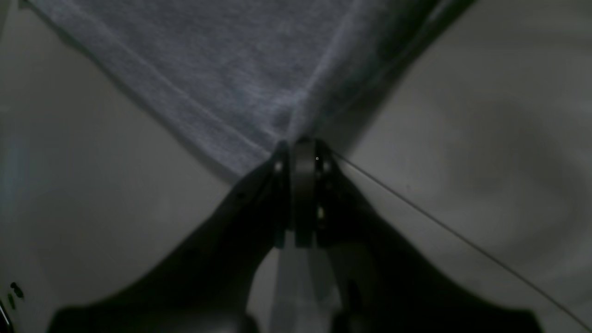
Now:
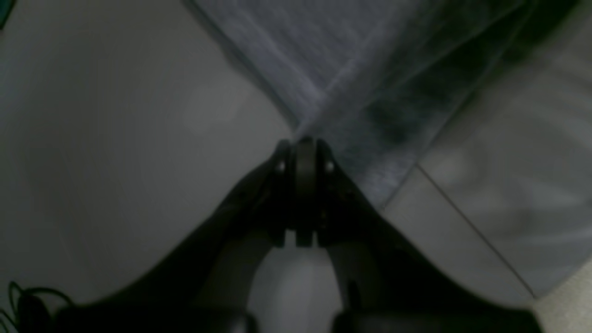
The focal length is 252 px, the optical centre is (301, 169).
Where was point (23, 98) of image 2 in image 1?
out of view
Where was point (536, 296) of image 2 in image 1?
out of view
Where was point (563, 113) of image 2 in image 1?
out of view
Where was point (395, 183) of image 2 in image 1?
hidden
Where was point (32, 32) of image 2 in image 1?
out of view
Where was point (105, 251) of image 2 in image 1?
out of view
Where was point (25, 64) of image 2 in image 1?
out of view
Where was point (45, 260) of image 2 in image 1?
out of view
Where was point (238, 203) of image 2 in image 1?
on the gripper
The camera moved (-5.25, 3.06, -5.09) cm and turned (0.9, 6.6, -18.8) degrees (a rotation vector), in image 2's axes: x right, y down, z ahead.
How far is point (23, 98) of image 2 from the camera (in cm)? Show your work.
In image 1: out of view, so can't triangulate
Depth ≈ 25.7 cm
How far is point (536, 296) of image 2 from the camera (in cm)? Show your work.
In image 1: out of view, so can't triangulate
Depth ≈ 13.8 cm
